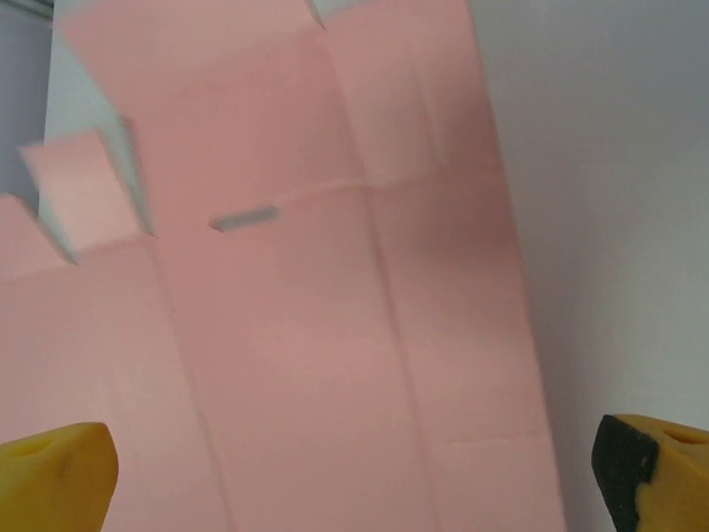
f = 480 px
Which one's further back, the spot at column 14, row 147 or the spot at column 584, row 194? the spot at column 14, row 147
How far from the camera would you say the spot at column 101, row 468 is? ~0.090 meters
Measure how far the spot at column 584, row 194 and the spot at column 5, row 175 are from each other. ~0.752 meters
